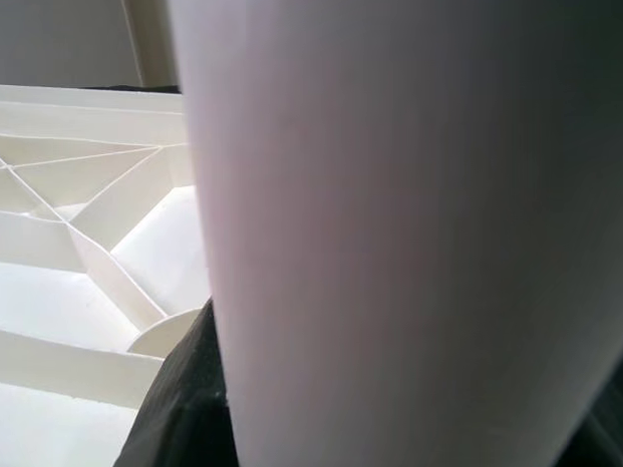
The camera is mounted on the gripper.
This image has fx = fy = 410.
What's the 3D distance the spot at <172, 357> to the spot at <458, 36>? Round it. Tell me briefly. Estimated: 6 centimeters.
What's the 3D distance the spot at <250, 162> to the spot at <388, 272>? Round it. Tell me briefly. Estimated: 2 centimeters.
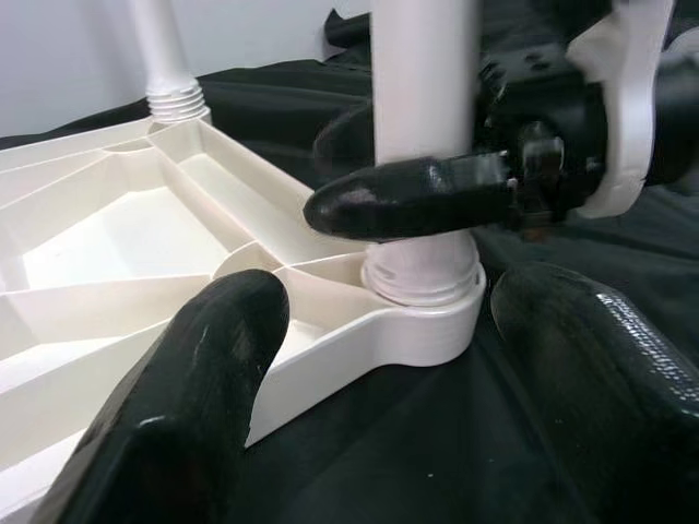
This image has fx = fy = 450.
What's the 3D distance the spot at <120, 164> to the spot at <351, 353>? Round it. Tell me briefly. Estimated: 21 centimeters.
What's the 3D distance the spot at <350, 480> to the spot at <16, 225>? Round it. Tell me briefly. Estimated: 20 centimeters.
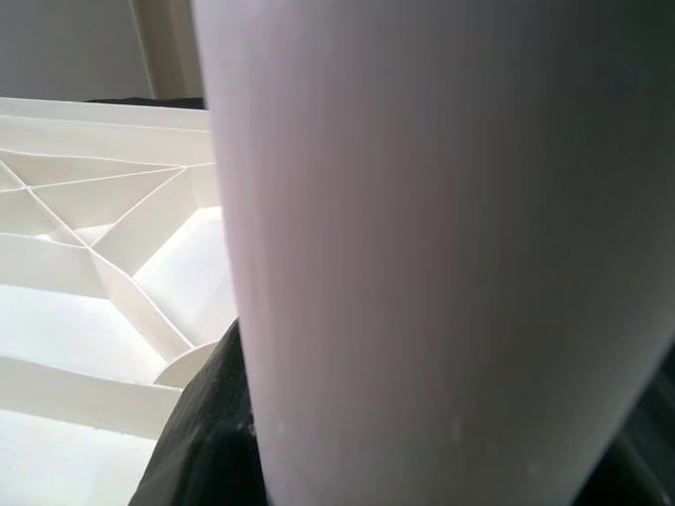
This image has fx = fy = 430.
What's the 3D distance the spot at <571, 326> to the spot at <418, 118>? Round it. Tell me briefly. Estimated: 3 centimeters.
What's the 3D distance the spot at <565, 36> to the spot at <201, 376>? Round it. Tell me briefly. Estimated: 7 centimeters.
